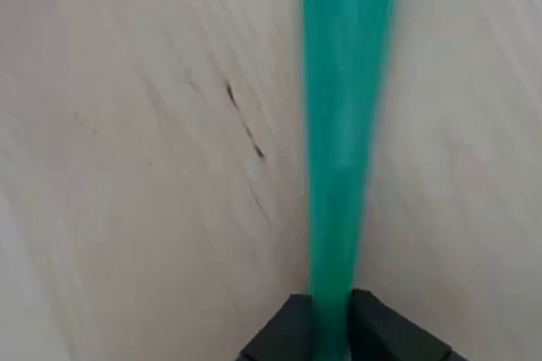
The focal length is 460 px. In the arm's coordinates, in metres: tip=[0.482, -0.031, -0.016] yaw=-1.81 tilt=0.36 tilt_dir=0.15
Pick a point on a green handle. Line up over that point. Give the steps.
Green handle: at (335, 246)
Where the gripper would land: (332, 323)
Gap right in the image: about 0.002 m
Gap up in the image: about 0.019 m
Image right, in the arm's axes = (cos(yaw), sin(yaw)) = (cos(-1.81), sin(-1.81)) = (-0.237, -0.972)
Image up, in the arm's axes = (-sin(yaw), cos(yaw)) = (0.972, -0.237)
Move = gap right * image right + gap up * image up = 0.002 * (-0.237, -0.972) + 0.019 * (0.972, -0.237) = (0.018, -0.006) m
New position = tip + move = (0.482, -0.031) + (0.018, -0.006) = (0.500, -0.037) m
Length of the move = sqrt(0.018^2 + (-0.006)^2) = 0.019 m
Lined up to begin with (within 0.02 m)? 0.019 < 0.02, so yes
